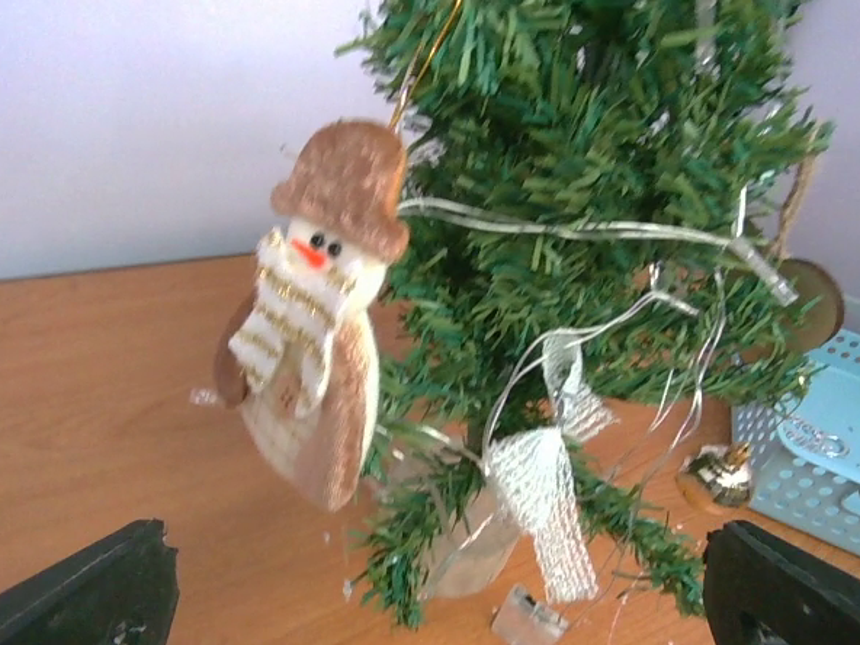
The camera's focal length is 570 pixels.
Prompt: To fix the centring error on the tree, should the camera be rotated right or left?
Response: Right

Prompt: In the camera's view, shifting the gripper which way, left or right, would narrow the sideways gap to the tree?
Response: Right

